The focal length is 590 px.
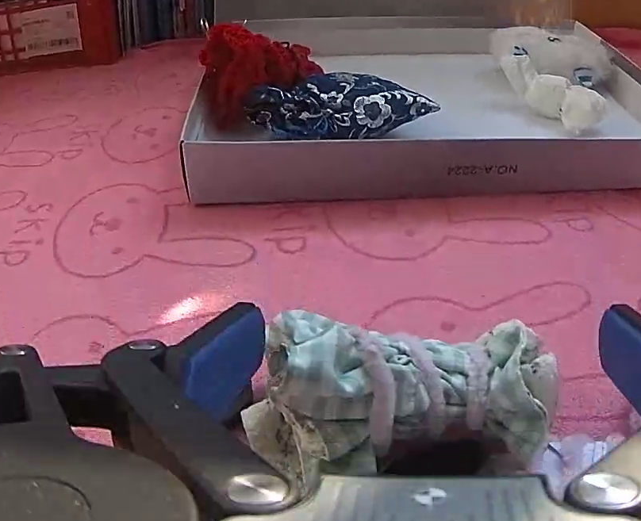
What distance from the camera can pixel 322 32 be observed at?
1.482ft

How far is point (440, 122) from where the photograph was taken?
35.9 cm

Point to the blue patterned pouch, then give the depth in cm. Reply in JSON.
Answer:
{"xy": [339, 105], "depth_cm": 31.7}

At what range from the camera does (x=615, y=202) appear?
28.7 centimetres

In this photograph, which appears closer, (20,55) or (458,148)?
(458,148)

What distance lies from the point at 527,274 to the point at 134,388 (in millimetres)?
197

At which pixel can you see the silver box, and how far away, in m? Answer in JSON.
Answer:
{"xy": [451, 180], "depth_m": 0.288}

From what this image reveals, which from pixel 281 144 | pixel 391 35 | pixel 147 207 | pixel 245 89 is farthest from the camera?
pixel 391 35

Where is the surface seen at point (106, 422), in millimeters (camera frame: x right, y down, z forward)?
(-39, 29, 99)

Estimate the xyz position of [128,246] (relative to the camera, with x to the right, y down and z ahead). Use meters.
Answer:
(-0.092, -0.005, 0.274)

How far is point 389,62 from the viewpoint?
450 mm

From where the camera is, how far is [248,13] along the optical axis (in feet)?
1.505

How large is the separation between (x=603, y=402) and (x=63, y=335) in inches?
8.20

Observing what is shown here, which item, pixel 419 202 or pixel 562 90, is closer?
pixel 419 202

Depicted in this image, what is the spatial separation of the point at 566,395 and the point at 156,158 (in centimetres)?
25.6

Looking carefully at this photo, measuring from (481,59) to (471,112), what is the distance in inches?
4.36

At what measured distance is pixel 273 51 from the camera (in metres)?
0.336

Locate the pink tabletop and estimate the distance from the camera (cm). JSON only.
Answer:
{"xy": [38, 231], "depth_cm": 28.3}

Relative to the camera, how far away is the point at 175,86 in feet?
1.411

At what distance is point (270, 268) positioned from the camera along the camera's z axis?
25.9 cm

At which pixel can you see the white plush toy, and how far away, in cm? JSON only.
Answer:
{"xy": [554, 73], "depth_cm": 37.6}
